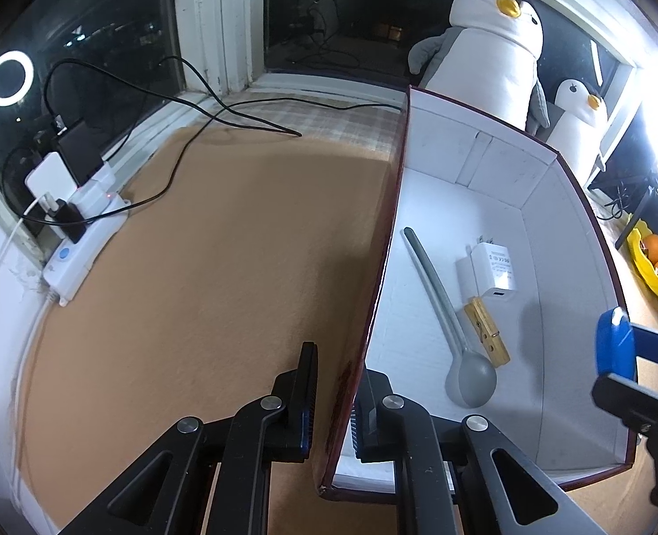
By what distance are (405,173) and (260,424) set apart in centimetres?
29.3

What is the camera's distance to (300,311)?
0.195 meters

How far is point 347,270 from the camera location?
21.7 centimetres

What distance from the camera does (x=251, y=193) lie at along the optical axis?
257mm

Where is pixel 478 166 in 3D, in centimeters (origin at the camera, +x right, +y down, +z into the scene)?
(17.2, -11.8, 26.5)

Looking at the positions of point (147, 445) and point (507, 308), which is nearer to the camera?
point (147, 445)

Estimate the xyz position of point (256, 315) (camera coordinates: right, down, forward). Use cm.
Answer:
(-5.3, 3.5, 19.1)

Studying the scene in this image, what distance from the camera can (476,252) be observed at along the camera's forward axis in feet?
0.727

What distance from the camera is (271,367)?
0.171 m

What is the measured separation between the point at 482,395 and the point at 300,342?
14.3cm

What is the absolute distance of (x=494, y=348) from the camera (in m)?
0.176

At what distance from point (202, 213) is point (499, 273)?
277 millimetres

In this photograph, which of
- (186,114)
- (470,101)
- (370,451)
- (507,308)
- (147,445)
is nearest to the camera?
(370,451)

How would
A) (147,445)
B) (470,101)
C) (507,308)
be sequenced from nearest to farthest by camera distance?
(147,445)
(507,308)
(470,101)

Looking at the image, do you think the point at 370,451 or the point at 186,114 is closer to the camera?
the point at 370,451

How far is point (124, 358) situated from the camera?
0.524 ft

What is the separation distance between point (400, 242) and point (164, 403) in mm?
230

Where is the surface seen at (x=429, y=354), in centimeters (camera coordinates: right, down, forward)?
(7.3, 6.3, 18.1)

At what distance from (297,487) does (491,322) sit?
186 mm

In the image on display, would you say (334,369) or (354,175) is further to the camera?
(354,175)

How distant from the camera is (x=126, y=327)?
173 millimetres

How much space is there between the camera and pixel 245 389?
0.529ft

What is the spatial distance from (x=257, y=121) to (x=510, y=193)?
356mm
